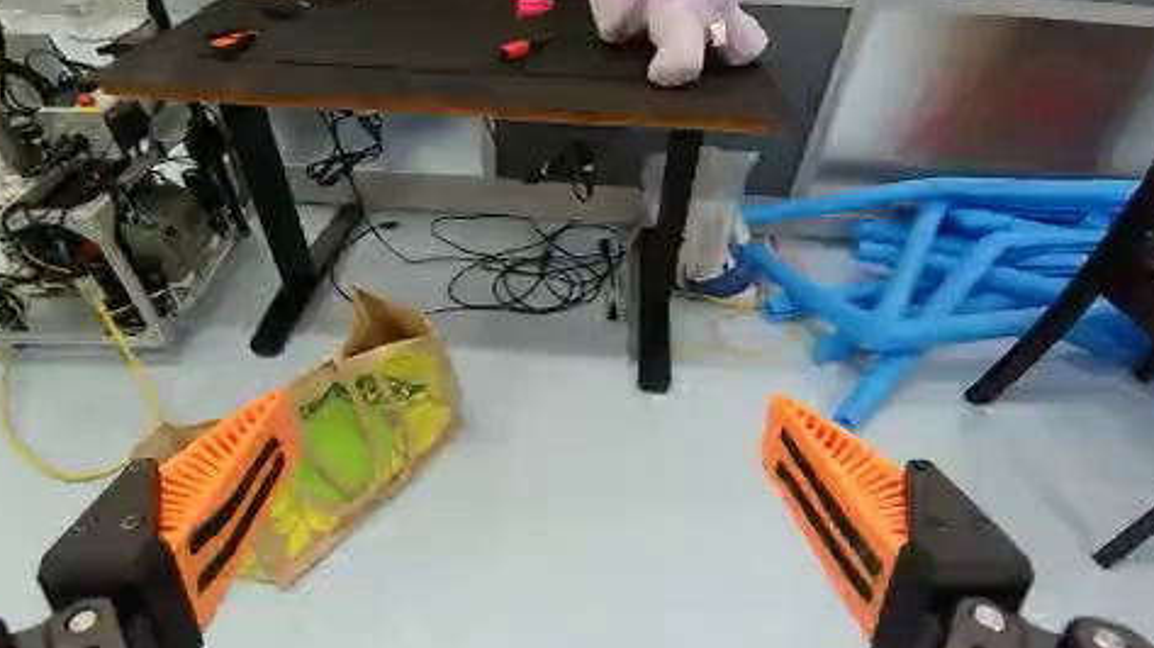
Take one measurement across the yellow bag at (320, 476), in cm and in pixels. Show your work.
Actual span ≈ 49.4 cm
Edge pixels: (250, 576), (429, 324)
Span in pixels = sqrt((429 - 250)^2 + (576 - 324)^2) = 309 px
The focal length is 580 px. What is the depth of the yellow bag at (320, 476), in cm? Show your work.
Distance from the camera = focal length * actual span / span in pixels = 580 * 49.4 / 309 = 92.7 cm
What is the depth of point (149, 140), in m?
1.185
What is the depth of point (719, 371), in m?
1.292
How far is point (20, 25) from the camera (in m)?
1.123
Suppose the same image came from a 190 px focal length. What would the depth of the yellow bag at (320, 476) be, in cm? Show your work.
Distance from the camera = focal length * actual span / span in pixels = 190 * 49.4 / 309 = 30.4 cm
